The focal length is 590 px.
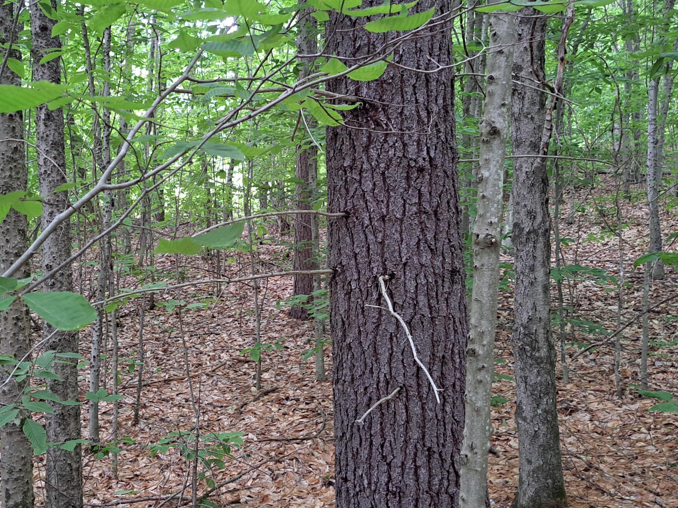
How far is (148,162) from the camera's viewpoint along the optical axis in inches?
48.5

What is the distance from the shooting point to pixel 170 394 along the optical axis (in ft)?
23.3

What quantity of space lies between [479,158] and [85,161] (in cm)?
632

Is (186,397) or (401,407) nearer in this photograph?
(401,407)

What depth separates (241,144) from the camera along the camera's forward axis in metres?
1.65

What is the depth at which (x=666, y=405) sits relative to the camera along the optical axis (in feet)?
13.5

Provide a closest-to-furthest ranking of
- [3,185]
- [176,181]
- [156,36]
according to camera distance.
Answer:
1. [3,185]
2. [156,36]
3. [176,181]

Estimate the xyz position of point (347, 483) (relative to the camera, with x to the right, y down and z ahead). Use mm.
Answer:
(17, 864, 2290)

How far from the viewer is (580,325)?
6306 millimetres

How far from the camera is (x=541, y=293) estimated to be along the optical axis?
4304mm

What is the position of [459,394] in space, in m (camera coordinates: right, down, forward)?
(0.42, 0.51, 2.28)

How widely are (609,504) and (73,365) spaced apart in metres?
3.92

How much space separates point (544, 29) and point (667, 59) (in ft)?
2.25

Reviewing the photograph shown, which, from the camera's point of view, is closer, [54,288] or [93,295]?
[54,288]

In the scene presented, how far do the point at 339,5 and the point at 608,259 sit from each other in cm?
1080

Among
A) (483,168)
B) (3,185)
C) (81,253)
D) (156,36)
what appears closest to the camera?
(81,253)

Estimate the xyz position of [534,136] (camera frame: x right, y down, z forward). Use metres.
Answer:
(1.30, -0.81, 4.24)

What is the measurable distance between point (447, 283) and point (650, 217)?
24.3ft

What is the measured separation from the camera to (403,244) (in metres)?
2.17

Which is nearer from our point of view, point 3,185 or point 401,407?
point 401,407

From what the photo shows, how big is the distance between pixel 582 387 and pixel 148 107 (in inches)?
263

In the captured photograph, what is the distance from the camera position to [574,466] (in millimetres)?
5269

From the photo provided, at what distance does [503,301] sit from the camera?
8.78 m
